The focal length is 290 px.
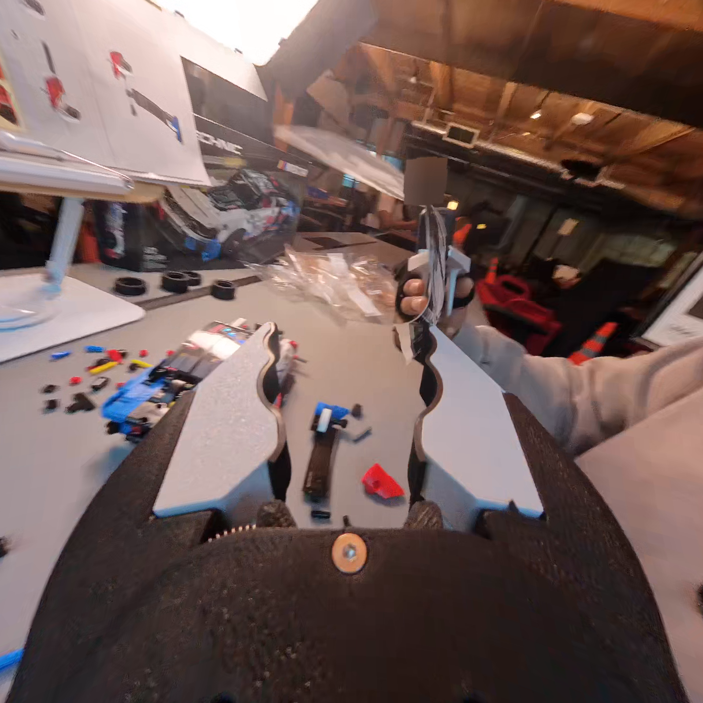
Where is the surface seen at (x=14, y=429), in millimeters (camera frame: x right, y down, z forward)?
(-257, 59, 225)

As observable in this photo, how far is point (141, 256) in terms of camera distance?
50.9 centimetres

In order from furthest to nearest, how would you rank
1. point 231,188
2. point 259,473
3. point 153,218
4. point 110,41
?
point 231,188
point 153,218
point 110,41
point 259,473

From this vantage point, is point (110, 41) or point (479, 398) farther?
point (110, 41)

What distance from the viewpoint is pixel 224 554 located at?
5.0 cm

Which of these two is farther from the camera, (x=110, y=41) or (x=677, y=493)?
(x=110, y=41)

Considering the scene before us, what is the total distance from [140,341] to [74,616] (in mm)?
382

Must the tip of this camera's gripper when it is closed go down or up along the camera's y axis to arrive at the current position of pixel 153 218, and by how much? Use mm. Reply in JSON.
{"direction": "up", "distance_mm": 209}

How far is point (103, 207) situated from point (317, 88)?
5.47 meters

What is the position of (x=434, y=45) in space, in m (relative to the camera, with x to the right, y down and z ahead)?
(0.942, -3.493, 3.364)

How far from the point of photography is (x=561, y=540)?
0.06 metres

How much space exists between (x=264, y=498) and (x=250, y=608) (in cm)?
2.7

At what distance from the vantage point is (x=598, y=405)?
0.38m

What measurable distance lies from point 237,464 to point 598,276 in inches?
63.25

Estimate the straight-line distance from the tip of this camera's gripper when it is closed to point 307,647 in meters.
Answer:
0.12

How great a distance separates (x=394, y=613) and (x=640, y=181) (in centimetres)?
718.1

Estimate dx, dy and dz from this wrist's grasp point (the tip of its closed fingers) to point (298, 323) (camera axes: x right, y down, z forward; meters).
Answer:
(-0.098, -0.036, 0.390)

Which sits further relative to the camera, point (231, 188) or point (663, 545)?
point (231, 188)

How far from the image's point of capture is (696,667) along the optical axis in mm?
168

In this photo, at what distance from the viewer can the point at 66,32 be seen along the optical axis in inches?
11.07

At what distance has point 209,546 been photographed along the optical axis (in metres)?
0.05

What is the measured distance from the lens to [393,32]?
343.9cm

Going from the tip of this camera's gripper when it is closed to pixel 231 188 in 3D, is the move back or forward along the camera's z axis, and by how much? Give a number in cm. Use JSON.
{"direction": "forward", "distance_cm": 42.7}

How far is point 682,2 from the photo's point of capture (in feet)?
8.00

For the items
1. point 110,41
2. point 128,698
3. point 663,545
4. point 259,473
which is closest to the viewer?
point 128,698

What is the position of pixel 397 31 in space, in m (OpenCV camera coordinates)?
(0.537, -3.711, 3.422)

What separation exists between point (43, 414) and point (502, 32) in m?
4.71
